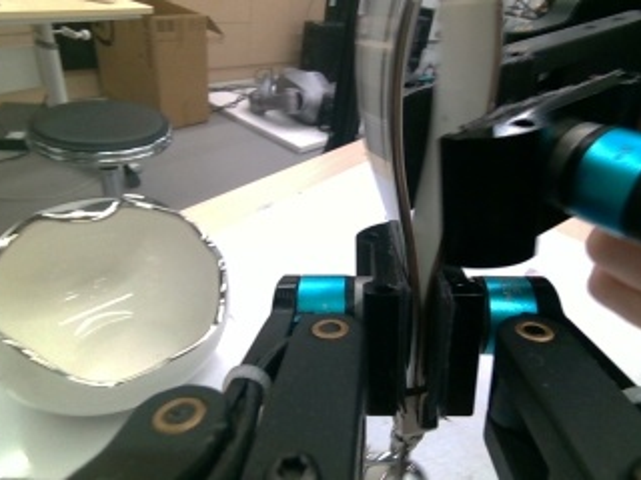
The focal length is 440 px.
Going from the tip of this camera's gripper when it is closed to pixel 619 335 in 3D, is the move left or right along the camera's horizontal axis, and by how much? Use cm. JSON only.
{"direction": "right", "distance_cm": 28.0}

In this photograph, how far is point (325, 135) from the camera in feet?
7.87

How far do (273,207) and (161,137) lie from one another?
745 millimetres

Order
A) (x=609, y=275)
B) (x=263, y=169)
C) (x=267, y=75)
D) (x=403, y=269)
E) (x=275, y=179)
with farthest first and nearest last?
(x=267, y=75) → (x=263, y=169) → (x=275, y=179) → (x=609, y=275) → (x=403, y=269)

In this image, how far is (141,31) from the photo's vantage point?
202.3 centimetres

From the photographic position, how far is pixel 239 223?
497 mm

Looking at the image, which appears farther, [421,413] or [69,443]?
[69,443]

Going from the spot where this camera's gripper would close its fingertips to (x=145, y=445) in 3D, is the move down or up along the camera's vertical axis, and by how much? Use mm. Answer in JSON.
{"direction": "down", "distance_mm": 16}

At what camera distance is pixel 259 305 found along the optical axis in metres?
0.39

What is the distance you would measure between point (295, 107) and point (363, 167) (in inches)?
72.24

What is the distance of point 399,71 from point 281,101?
2.47 m

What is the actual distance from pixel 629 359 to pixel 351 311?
1.390 feet

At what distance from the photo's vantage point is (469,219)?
0.07 meters

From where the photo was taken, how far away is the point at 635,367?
0.37 m

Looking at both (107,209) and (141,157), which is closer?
(107,209)

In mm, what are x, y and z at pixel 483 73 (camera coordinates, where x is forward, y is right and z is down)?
(71, 28, -28)

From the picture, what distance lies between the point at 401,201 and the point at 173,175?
195.5 cm

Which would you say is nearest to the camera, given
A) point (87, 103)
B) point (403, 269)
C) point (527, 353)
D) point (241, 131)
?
point (527, 353)

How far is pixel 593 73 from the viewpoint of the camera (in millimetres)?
113

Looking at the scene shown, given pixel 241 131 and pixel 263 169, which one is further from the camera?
pixel 241 131

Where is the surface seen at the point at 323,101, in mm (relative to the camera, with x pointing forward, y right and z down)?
(2409, 21, -769)

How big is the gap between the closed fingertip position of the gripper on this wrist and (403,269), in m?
0.02

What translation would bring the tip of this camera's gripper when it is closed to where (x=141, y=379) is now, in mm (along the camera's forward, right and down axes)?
(126, -114, 66)

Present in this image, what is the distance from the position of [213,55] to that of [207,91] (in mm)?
588

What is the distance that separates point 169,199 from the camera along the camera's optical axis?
69.27 inches

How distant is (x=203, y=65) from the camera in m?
2.23

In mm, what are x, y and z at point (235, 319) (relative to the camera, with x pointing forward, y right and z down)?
(370, -70, 66)
